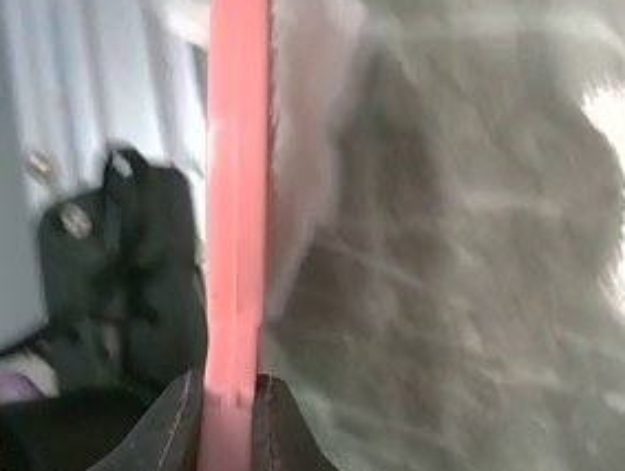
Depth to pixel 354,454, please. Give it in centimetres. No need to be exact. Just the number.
24
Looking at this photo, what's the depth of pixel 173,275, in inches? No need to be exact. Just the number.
11
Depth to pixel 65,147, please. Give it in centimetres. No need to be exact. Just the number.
32
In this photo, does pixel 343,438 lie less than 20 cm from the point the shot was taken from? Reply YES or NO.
NO
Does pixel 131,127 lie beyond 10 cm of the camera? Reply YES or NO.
YES
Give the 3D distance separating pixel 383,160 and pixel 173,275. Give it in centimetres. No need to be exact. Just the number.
8
